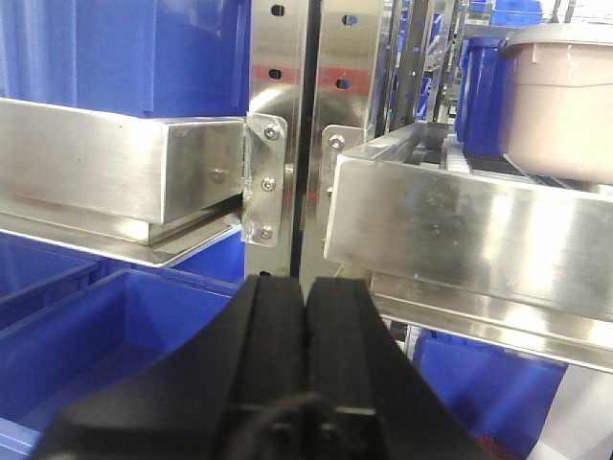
What's the camera depth reading for point (184,85)?
48.7 cm
How far do you reckon the perforated uprights at (287,115) is from point (388,413)?
34.2 cm
Which lies at a shorter distance from the camera: the perforated uprights at (287,115) or point (431,430)?
point (431,430)
point (383,396) further than 3.5 cm from cam
(yes/no)
yes
I need to know: is point (572,429) nearer the camera than point (274,247) is? (yes/no)
no
How much more distant from the viewpoint is point (554,174) than point (388,413)?
45.1 cm
